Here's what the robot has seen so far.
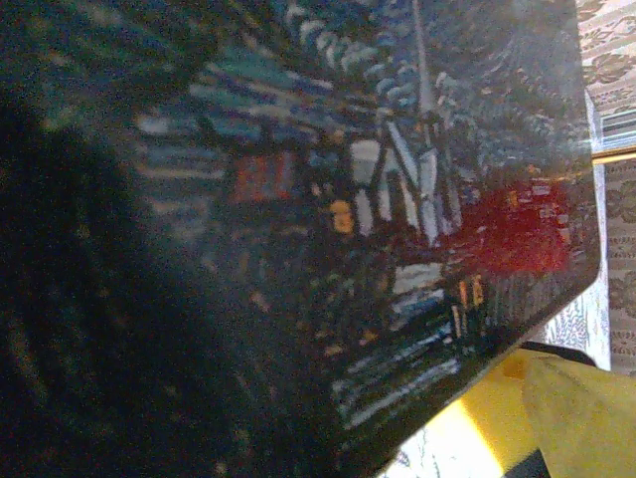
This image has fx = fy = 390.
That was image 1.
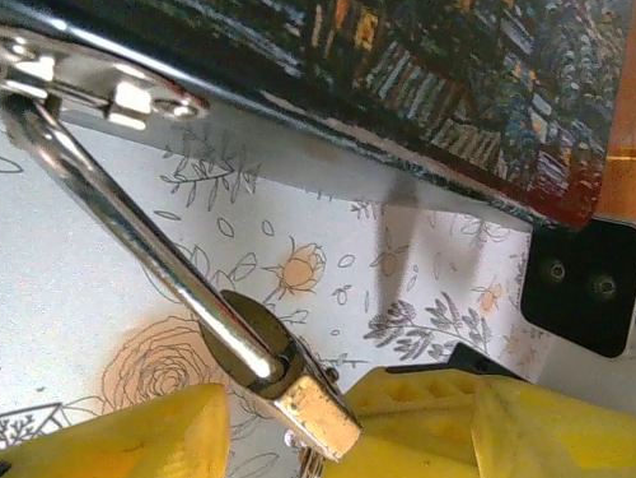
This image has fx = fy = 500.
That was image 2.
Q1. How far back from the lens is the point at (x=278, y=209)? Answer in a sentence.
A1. The scene depth at the point at (x=278, y=209) is 0.164 m.

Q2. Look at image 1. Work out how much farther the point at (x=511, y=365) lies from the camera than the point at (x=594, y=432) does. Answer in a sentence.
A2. Compared with the point at (x=594, y=432), the point at (x=511, y=365) is farther from the lens by 0.063 m.

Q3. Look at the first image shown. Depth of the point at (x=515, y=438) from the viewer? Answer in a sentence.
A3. The point at (x=515, y=438) has a depth from the camera of 0.138 m.

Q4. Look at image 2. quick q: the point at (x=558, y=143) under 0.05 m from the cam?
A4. No

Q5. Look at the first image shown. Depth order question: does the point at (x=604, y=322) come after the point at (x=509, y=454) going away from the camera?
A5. Yes

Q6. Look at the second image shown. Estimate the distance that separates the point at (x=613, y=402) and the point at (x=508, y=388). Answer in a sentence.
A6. The point at (x=613, y=402) and the point at (x=508, y=388) sit about 0.099 m from each other.

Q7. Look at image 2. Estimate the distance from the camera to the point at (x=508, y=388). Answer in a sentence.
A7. The distance between the lens and the point at (x=508, y=388) is 0.083 m.

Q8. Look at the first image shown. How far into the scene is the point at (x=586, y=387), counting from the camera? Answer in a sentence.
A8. Along the camera's viewing axis, the point at (x=586, y=387) is 0.073 m out.

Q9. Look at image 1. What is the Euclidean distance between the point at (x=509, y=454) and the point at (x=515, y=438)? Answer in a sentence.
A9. Measured in 3D, the distance from the point at (x=509, y=454) to the point at (x=515, y=438) is 0.009 m.

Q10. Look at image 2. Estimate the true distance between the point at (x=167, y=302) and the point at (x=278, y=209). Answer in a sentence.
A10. distance from the point at (x=167, y=302) to the point at (x=278, y=209) is roughly 0.046 m

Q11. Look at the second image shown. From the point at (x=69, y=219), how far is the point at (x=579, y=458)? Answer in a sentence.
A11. The distance of the point at (x=69, y=219) from the point at (x=579, y=458) is about 0.117 m.

